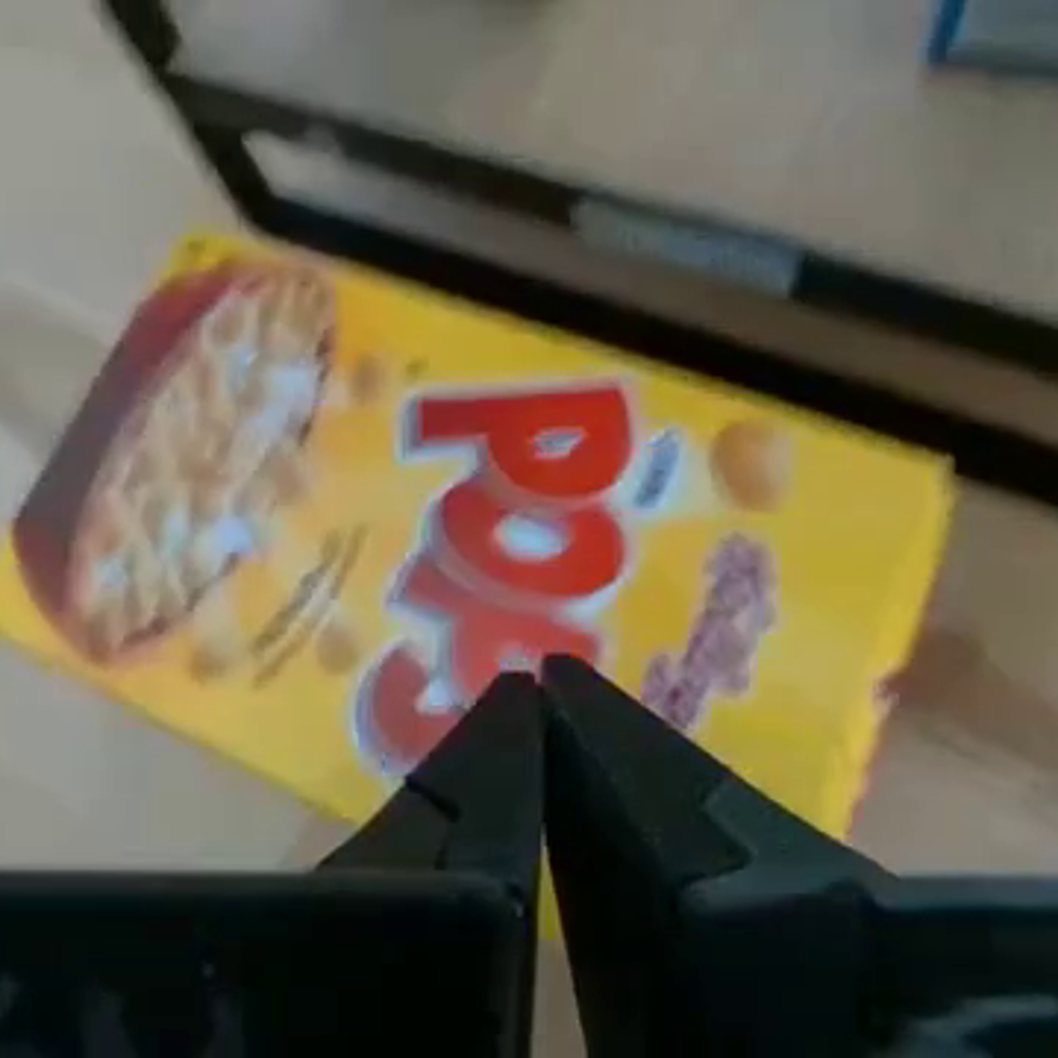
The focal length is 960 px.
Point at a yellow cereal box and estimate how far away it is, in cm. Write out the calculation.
Position in the image: (386, 495)
Edge pixels: (59, 443), (879, 716)
Size in pixels = sqrt((879 - 59)^2 + (716 - 443)^2) = 864 px
Real size ≈ 12.4 cm
Distance from the camera = focal length * real size / size in pixels = 960 * 12.4 / 864 = 13.8 cm
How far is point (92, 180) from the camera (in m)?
0.226
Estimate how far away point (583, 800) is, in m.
0.080
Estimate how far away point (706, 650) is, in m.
0.118
